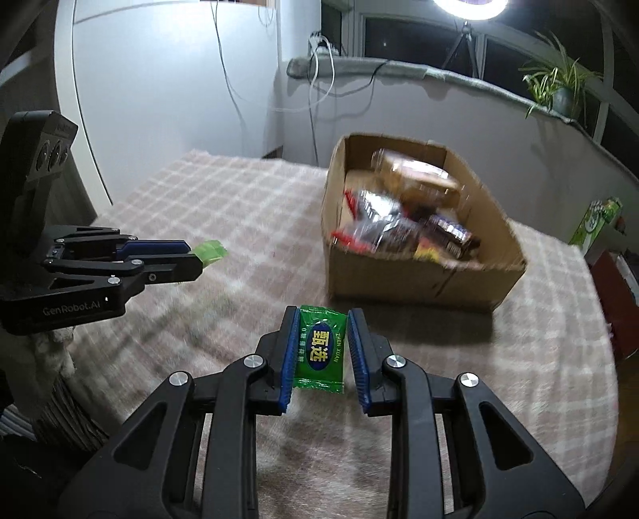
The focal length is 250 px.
pixel column 428, row 149/the dark green candy packet at column 322, row 349 farther from lens ... Pixel column 428, row 149
pixel column 113, row 291/pixel column 206, row 296 farther from lens ... Pixel column 206, row 296
pixel column 354, row 173/pixel column 133, row 398 farther from lens ... Pixel column 354, row 173
